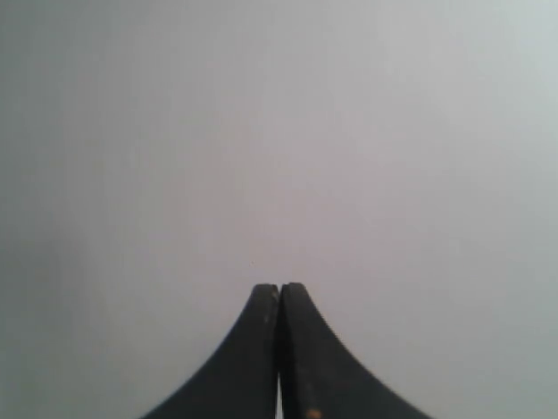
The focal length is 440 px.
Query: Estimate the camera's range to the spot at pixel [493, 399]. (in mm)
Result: 625 millimetres
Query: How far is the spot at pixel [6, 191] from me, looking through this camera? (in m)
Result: 0.703 metres
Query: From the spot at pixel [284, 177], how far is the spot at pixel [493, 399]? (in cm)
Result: 42.3 centimetres
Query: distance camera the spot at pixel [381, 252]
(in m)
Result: 0.637 metres
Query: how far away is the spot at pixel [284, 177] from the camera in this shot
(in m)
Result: 0.650 metres
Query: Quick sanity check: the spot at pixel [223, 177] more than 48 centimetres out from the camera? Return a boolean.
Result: true
